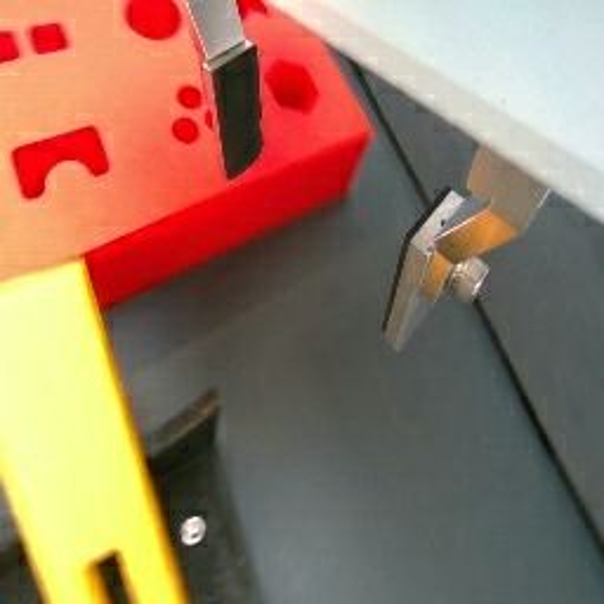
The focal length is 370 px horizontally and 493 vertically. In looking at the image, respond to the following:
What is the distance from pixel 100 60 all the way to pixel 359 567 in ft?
0.868

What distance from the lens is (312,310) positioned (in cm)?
24.9

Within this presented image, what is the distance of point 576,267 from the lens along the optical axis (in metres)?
0.245

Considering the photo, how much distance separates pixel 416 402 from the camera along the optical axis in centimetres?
24.5

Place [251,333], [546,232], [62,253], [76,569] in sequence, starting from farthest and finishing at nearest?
[546,232]
[251,333]
[62,253]
[76,569]

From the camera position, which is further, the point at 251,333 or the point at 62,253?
the point at 251,333

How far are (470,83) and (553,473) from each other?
0.262m

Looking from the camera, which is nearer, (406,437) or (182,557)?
(182,557)

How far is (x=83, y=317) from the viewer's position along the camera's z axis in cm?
11.8

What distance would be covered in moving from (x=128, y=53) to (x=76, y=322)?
16.0cm

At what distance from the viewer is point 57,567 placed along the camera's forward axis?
12.2 cm

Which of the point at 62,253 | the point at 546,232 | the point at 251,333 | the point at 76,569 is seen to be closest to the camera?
the point at 76,569

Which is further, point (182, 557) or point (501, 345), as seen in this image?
point (501, 345)

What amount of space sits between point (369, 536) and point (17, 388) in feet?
0.592

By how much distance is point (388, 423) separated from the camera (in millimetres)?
235

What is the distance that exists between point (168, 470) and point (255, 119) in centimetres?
13.4

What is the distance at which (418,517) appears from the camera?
0.220 m

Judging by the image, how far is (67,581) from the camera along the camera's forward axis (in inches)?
4.89

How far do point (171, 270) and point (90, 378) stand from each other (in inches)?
4.42

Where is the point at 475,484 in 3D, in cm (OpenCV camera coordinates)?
(11.6, 8.9, 23.6)

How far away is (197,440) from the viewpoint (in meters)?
0.166

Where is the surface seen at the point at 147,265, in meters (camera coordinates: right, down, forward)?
(-0.084, -0.016, 0.210)

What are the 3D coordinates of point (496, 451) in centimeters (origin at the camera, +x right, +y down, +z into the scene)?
(13.6, 7.6, 24.7)
